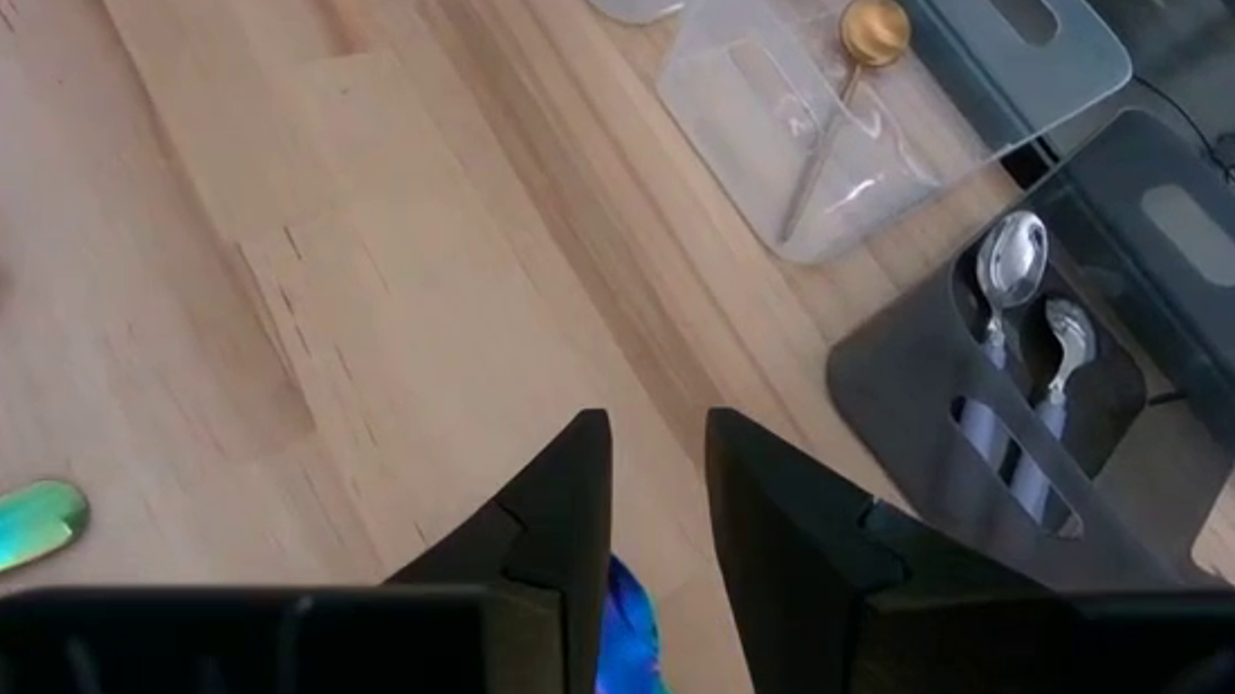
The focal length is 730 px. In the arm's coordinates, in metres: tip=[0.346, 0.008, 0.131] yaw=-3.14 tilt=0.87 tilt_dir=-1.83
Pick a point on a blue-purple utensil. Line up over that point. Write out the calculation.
Blue-purple utensil: pixel (632, 603)
Spot straight below the gripper: (497, 562)
Offset right in the image ~ 0.039 m
Offset up in the image ~ -0.012 m
Image right, in the arm's axes = (cos(yaw), sin(yaw)) = (cos(-3.14), sin(-3.14)) = (-1.000, -0.002)
Image up, in the arm's axes = (-sin(yaw), cos(yaw)) = (0.002, -1.000)
Move = offset right * image right + offset up * image up = 0.039 * (-1.000, -0.002) + (-0.012) * (0.002, -1.000) = (-0.039, 0.012) m
New position = tip + move = (0.346, 0.008) + (-0.039, 0.012) = (0.307, 0.020) m
Distance to move = sqrt((-0.039)**2 + 0.012**2) = 0.041 m
Lined up to begin with (within 0.02 m)? 0.041 >= 0.02, so no
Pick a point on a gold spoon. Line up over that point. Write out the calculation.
Gold spoon: pixel (874, 30)
Spot straight below the gripper: (497, 562)
Offset right in the image ~ 0.181 m
Offset up in the image ~ 0.279 m
Image right, in the arm's axes = (cos(yaw), sin(yaw)) = (cos(-3.14), sin(-3.14)) = (-1.000, -0.002)
Image up, in the arm's axes = (-sin(yaw), cos(yaw)) = (0.002, -1.000)
Move = offset right * image right + offset up * image up = 0.181 * (-1.000, -0.002) + 0.279 * (0.002, -1.000) = (-0.180, -0.279) m
New position = tip + move = (0.346, 0.008) + (-0.180, -0.279) = (0.166, -0.271) m
Distance to move = sqrt((-0.180)**2 + (-0.279)**2) = 0.332 m
Lined up to begin with (within 0.02 m)? 0.332 >= 0.02, so no
